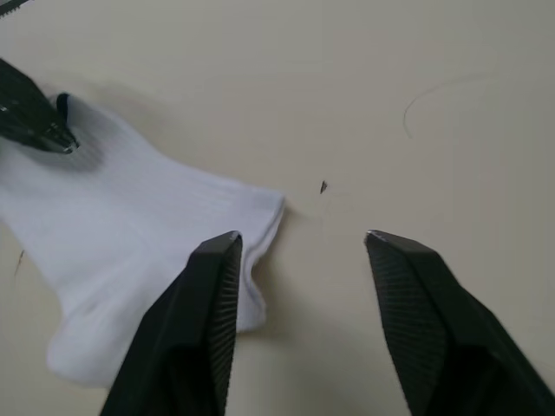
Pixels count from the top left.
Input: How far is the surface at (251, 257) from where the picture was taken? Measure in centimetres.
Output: ~13.4 cm
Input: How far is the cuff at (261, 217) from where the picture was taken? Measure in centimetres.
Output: ~14.5 cm
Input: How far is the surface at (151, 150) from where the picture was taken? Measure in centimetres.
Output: ~19.0 cm
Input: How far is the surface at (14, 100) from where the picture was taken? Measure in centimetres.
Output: ~16.6 cm
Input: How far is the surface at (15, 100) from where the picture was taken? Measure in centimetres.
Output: ~16.6 cm
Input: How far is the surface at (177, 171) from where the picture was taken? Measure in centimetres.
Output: ~17.5 cm
